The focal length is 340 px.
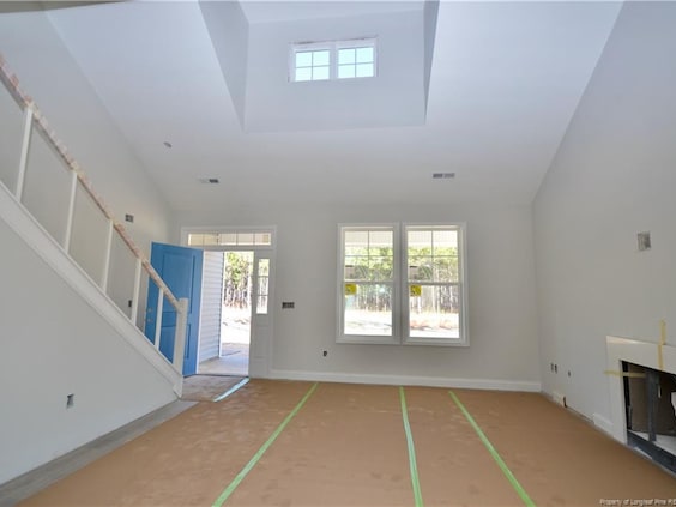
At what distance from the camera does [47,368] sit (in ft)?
8.31

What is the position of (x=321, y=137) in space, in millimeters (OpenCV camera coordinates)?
(-203, -1495, 4397)

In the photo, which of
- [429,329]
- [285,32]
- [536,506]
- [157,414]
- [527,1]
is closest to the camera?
[536,506]

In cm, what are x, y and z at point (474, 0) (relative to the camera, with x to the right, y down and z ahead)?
(124, -230, 308)

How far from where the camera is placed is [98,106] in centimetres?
427

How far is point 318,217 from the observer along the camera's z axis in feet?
18.4

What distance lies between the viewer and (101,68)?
3.97 m

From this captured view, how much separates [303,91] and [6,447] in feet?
13.9

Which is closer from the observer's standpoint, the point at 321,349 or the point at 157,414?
the point at 157,414

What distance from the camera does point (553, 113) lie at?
3.82 meters

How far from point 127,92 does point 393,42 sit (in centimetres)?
326

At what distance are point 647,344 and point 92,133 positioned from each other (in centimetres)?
610

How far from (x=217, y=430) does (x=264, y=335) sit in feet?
7.51

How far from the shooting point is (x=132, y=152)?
192 inches

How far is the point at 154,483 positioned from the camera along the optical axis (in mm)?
2309

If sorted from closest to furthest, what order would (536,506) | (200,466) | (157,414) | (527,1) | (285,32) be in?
(536,506), (200,466), (527,1), (157,414), (285,32)

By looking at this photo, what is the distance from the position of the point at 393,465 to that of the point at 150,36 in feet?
15.4

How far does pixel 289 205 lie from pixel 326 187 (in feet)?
2.59

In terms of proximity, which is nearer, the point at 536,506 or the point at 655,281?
the point at 536,506

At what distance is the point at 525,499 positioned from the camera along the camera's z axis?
7.10ft

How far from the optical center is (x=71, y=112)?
13.0 feet

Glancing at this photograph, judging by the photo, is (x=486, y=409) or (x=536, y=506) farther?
(x=486, y=409)

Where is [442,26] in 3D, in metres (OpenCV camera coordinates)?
(1.01, -2.18, 3.26)
